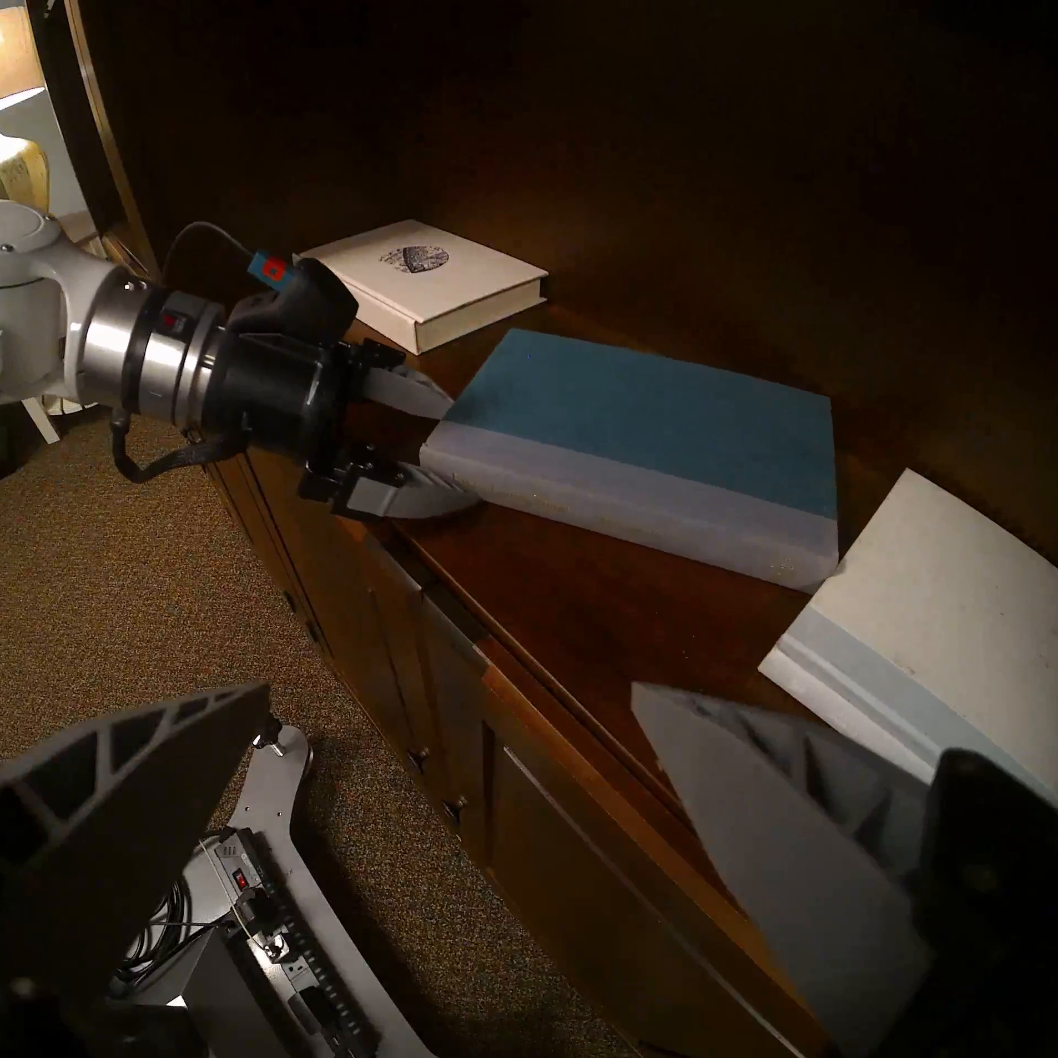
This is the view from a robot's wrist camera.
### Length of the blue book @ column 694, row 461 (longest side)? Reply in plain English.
Looks like 9.3 inches.

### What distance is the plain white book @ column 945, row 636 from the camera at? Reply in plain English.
The camera is 9.2 inches from the plain white book @ column 945, row 636.

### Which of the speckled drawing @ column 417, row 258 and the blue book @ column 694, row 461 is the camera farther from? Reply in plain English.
the speckled drawing

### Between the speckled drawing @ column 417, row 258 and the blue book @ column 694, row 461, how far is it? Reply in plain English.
Straight line: 14.8 inches.

